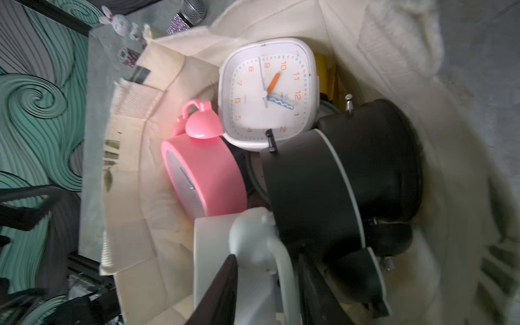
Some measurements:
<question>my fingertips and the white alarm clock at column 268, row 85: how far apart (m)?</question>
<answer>0.133 meters</answer>
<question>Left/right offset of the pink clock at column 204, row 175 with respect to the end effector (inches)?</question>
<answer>left 2.1 inches</answer>
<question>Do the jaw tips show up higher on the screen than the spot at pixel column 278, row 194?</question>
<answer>no</answer>
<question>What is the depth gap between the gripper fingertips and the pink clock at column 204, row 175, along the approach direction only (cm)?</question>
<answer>7.2 centimeters</answer>
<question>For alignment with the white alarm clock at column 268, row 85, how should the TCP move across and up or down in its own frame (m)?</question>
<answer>right 0.002 meters; up 0.071 meters</answer>
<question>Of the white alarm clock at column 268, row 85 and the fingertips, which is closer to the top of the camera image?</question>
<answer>the white alarm clock at column 268, row 85</answer>
